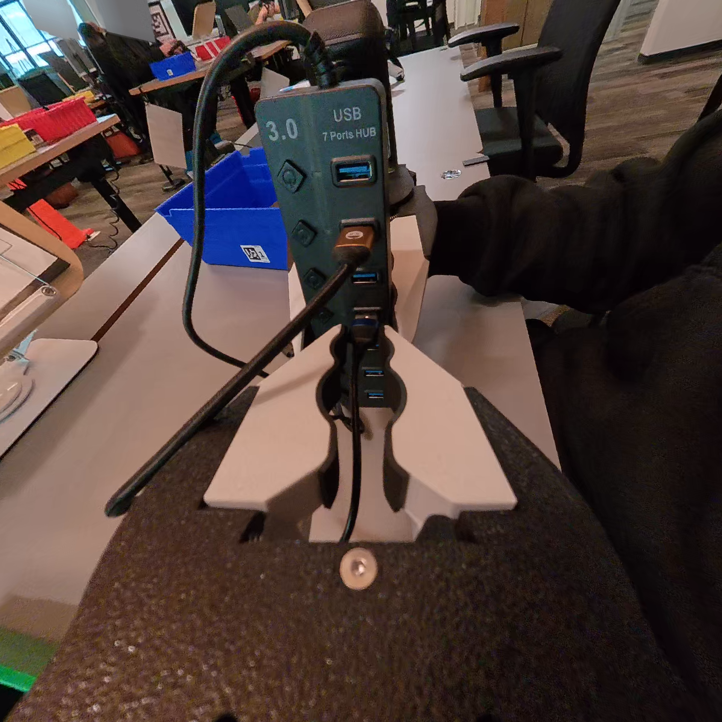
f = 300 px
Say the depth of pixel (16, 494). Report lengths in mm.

About 312 millimetres.

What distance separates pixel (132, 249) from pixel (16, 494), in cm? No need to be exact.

About 51 centimetres.

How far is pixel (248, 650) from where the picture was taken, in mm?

About 42 millimetres.

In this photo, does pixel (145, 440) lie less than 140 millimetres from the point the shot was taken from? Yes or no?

No.

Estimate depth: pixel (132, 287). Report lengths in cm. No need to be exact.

About 54 centimetres.

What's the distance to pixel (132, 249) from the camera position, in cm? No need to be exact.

About 63 centimetres.

